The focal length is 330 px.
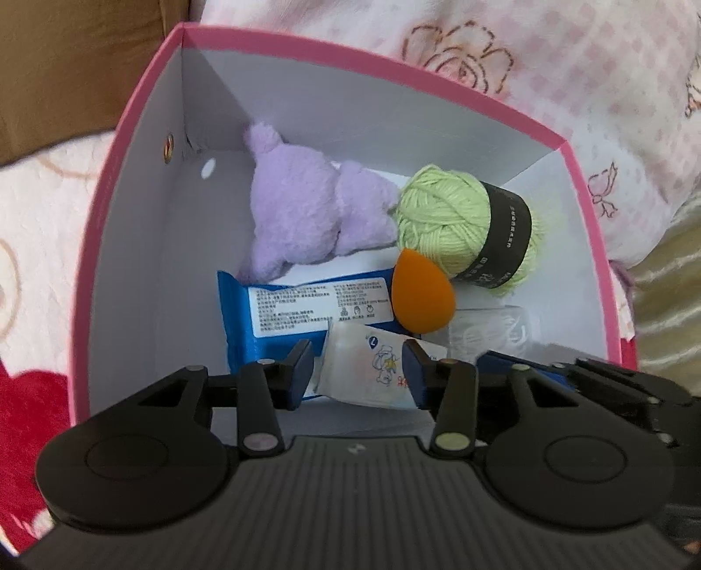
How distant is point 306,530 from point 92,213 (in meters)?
0.11

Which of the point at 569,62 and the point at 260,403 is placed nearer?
the point at 260,403

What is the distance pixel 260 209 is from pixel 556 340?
235mm

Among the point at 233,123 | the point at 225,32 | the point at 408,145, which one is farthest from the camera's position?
the point at 408,145

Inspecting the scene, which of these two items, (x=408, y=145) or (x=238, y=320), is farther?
(x=408, y=145)

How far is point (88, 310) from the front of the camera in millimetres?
80

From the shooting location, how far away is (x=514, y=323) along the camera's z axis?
0.798 ft

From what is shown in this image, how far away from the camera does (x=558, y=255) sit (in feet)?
0.73

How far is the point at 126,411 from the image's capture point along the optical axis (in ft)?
0.20

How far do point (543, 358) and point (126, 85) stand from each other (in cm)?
37.8

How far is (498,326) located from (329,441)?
20.7cm

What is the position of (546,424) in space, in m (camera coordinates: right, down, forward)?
(0.044, 0.036, 0.059)

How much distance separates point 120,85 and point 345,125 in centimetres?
16.6

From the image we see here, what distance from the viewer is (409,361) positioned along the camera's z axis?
123mm

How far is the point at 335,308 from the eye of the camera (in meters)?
0.19

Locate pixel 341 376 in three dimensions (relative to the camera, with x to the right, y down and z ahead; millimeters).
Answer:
(-6, 55, 163)

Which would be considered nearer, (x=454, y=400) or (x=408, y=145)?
(x=454, y=400)

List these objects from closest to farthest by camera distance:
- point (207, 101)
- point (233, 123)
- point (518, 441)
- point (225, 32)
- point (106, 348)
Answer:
point (518, 441) → point (106, 348) → point (225, 32) → point (207, 101) → point (233, 123)

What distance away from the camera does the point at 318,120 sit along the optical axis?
0.20 m

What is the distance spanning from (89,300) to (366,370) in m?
0.14

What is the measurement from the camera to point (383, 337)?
180mm

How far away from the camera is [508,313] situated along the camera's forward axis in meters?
0.25

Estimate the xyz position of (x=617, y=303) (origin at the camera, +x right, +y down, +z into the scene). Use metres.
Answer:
(0.366, 0.046, 0.343)
